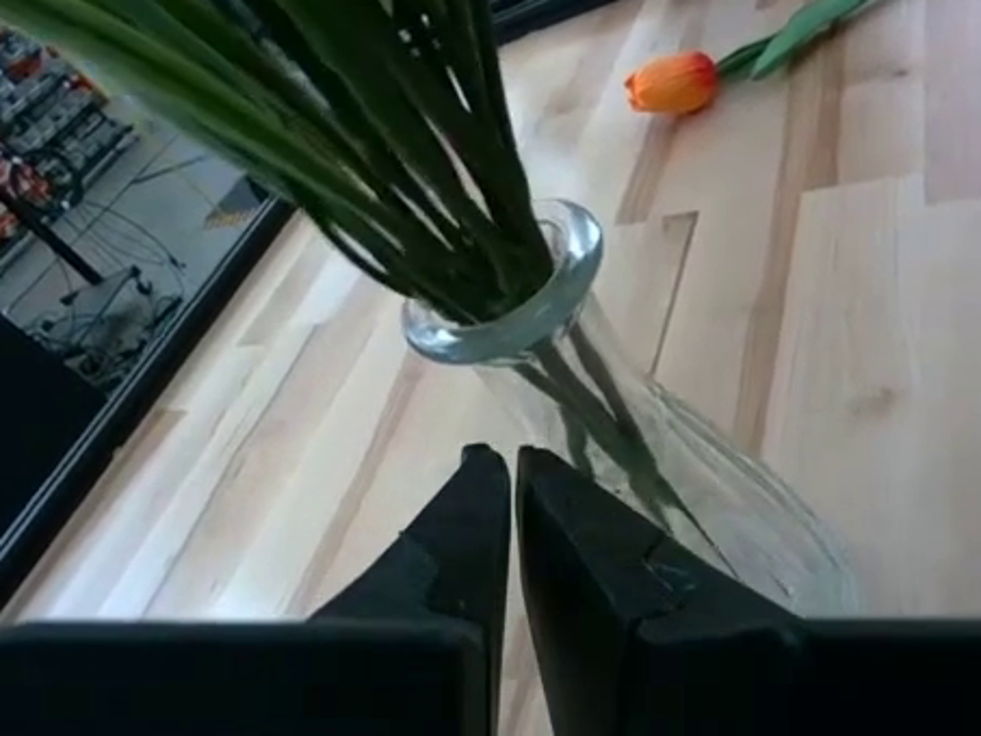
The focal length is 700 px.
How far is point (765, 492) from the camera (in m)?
0.214
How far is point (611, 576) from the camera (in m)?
0.065
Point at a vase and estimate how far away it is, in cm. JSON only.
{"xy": [594, 410], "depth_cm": 12.2}
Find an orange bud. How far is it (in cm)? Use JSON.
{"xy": [670, 87], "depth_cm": 36.7}
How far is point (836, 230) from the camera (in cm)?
27.3
